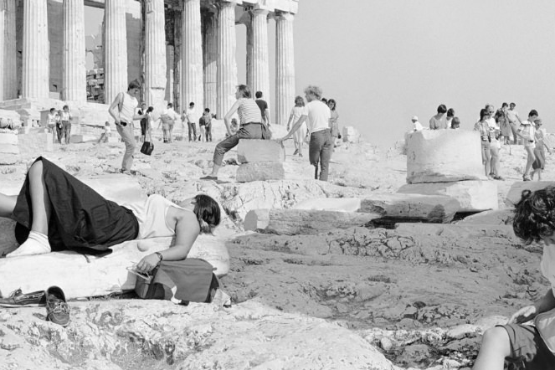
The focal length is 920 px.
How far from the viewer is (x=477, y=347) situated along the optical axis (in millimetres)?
4999

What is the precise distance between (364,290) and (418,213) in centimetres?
477

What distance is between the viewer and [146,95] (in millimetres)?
35378

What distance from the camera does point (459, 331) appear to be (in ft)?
17.3

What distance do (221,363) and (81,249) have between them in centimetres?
187

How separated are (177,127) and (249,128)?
18170mm

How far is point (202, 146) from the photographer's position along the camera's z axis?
23.8 m

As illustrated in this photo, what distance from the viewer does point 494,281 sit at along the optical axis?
802 cm

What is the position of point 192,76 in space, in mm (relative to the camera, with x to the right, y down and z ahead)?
(-3370, -4325, 36383)

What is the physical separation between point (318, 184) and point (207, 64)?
27521 mm

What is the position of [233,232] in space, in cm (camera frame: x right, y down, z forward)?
(-53, 57, 1116)

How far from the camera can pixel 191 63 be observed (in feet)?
120

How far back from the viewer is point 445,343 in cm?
513

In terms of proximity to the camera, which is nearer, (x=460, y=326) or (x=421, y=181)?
(x=460, y=326)

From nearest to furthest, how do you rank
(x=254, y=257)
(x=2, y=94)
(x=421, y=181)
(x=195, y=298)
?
1. (x=195, y=298)
2. (x=254, y=257)
3. (x=421, y=181)
4. (x=2, y=94)

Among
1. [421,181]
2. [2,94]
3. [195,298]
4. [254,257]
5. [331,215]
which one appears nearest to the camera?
[195,298]

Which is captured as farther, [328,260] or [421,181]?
[421,181]

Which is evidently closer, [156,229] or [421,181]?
[156,229]

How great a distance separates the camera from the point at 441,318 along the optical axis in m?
6.18

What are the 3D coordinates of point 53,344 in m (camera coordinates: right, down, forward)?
(-1.22, 0.87, 4.96)

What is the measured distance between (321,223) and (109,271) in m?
5.05

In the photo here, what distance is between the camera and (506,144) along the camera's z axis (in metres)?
24.1

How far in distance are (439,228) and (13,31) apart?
86.6 feet
